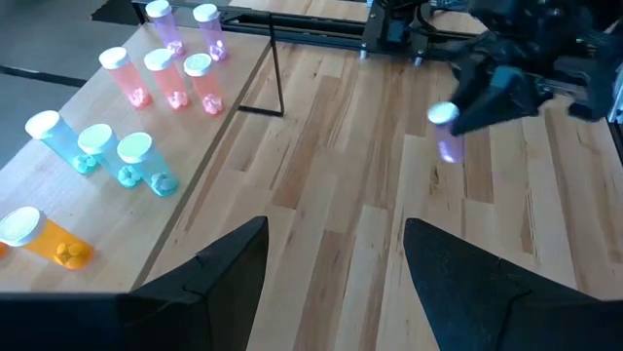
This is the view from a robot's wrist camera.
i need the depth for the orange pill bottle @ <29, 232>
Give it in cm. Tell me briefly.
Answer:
Close to 21 cm.
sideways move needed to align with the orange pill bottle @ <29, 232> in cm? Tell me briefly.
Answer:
Should be 20 cm to the left.
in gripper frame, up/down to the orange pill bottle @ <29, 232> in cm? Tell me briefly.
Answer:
Should be 5 cm down.
